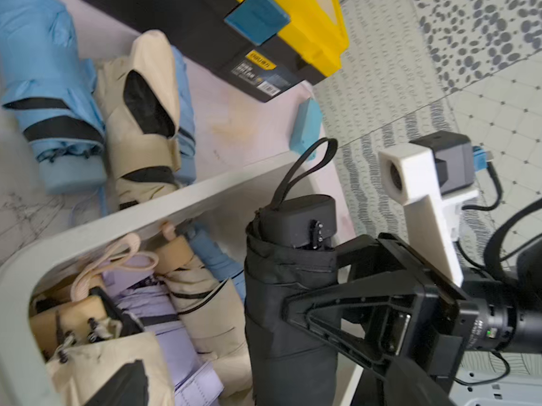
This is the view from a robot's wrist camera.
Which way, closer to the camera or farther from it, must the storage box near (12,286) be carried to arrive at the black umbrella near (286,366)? farther
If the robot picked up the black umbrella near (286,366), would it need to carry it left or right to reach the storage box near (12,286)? left
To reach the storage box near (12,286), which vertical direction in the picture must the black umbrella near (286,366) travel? up
